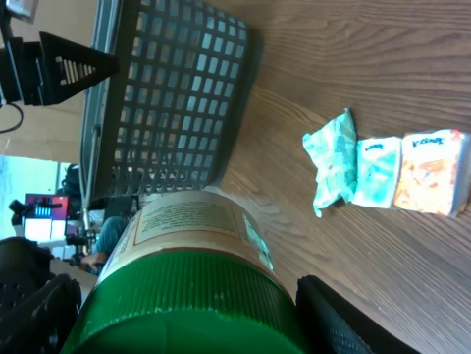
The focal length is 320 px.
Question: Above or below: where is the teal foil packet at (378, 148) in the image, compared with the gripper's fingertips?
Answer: Above.

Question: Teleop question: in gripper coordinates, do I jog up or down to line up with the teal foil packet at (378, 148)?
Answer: Down.

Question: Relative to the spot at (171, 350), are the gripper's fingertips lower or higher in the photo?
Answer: Higher.

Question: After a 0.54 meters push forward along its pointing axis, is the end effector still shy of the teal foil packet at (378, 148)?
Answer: No.

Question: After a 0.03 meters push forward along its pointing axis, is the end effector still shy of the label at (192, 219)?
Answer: No.

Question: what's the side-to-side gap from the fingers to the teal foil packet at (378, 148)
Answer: 19.3 centimeters right.

